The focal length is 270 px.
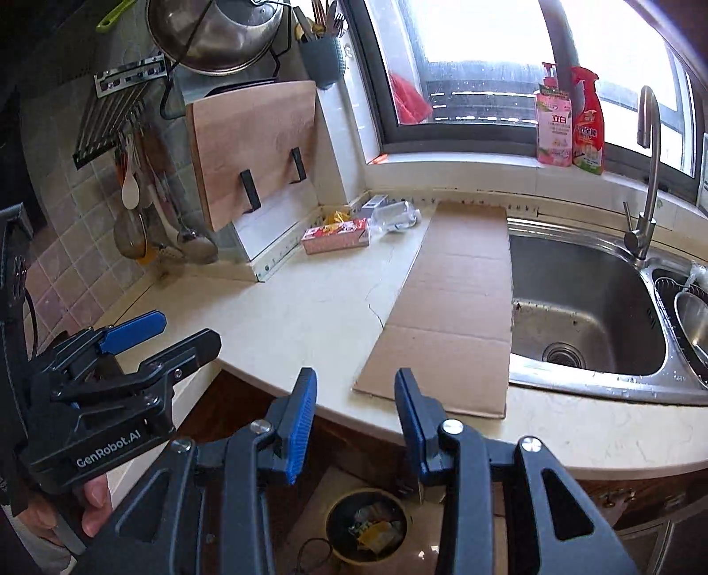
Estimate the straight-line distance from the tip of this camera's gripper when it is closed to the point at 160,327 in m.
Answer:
0.156

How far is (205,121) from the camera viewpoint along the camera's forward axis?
0.892 ft

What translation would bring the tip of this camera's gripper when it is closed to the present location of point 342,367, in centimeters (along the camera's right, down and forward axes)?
(-1.7, 4.1, 19.4)

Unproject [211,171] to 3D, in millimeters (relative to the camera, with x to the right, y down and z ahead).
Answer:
(-220, -202, 333)

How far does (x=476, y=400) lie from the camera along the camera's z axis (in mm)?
237

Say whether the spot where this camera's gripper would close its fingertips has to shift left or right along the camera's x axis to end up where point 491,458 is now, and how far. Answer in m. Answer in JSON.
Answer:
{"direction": "right", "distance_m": 0.041}

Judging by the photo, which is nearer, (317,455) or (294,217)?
(294,217)

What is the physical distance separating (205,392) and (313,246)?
1.164 ft

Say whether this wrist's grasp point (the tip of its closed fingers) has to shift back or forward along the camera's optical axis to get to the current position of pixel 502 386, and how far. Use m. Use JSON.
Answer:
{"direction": "forward", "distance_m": 0.109}

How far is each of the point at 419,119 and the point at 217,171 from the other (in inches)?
23.63

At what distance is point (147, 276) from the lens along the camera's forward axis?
69.0cm

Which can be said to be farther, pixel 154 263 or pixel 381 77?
pixel 154 263

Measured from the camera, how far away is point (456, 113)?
0.578 metres

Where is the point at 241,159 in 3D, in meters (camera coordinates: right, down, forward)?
(-0.191, -0.241, 0.376)

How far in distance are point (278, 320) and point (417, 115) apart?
0.687m

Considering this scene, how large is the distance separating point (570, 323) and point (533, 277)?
14.9 cm

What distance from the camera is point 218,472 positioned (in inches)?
2.47

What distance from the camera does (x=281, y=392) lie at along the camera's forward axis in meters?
0.320

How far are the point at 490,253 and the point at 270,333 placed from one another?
0.384m

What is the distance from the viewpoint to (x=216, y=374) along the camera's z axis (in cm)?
40.5

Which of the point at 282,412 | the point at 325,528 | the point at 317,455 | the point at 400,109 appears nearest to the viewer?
the point at 282,412

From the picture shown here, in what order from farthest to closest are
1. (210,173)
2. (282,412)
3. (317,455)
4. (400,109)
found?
(317,455) > (400,109) > (210,173) > (282,412)

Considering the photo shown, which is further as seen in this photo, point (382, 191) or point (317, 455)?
point (317, 455)

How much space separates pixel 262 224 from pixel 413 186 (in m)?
0.381

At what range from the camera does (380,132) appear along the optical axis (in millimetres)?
684

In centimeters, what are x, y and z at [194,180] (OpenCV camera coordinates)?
(-31.2, -24.0, 41.7)

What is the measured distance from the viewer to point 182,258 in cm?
61.8
